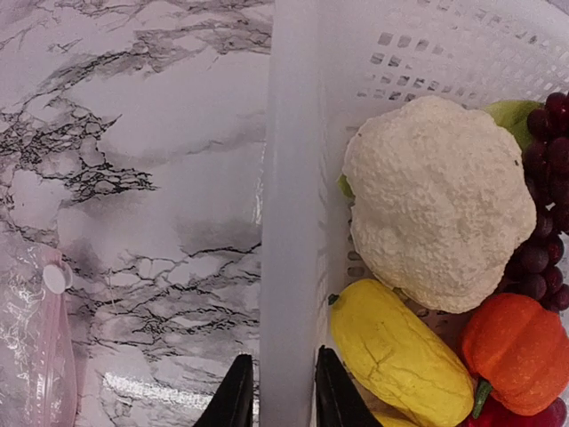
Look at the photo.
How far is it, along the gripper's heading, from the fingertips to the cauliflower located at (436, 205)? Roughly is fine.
Roughly 0.04 m ahead of the tips.
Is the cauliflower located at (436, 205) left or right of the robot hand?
It's right for the cauliflower located at (436, 205).
